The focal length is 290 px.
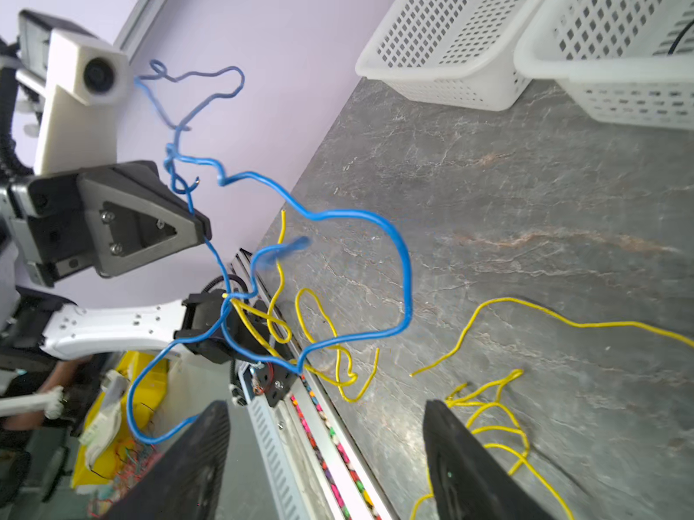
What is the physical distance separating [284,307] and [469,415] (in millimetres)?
334

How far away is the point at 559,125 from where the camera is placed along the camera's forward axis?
1.055ft

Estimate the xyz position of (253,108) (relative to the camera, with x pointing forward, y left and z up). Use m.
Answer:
(0.626, 0.209, 0.316)

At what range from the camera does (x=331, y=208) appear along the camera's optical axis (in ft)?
1.787

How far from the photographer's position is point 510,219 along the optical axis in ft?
1.043

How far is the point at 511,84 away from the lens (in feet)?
1.102

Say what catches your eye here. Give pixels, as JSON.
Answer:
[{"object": "blue cable", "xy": [408, 278]}]

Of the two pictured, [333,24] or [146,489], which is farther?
[333,24]

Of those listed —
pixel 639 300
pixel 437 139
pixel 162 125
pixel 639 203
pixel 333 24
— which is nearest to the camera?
pixel 639 300

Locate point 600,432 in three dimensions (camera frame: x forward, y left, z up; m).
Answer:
(0.220, -0.174, -0.112)

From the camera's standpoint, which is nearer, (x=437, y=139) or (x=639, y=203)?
(x=639, y=203)

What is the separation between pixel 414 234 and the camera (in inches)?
15.43

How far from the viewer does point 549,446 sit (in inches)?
9.20

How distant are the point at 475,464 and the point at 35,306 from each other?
538 mm

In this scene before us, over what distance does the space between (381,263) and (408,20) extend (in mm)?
371

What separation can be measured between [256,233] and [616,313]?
68.1 centimetres

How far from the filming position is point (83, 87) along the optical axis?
153 millimetres

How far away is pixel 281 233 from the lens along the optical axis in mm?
608
